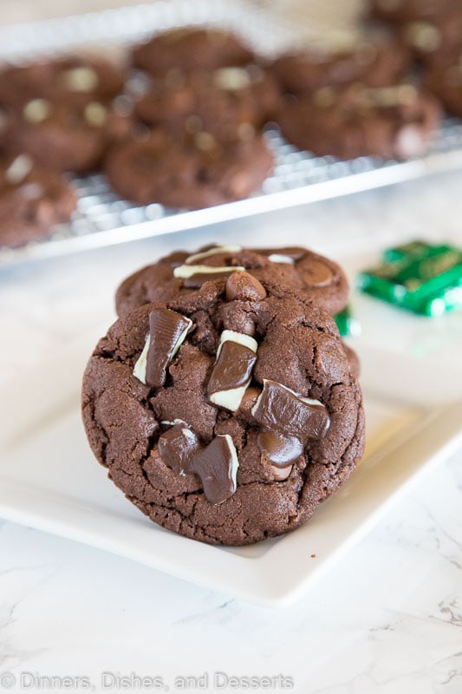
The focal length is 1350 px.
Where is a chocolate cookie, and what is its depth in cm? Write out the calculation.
Location: (225, 410)
Edges: (82, 392), (363, 428)
Size in pixels = √((363 - 82)² + (428 - 392)²) = 283 px
Physical size ≈ 7.8 cm
Depth = focal length · physical size / size in pixels = 1350 · 7.8 / 283 = 37.2 cm
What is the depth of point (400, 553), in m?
0.383
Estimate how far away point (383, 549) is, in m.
0.384
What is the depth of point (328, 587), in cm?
36.9
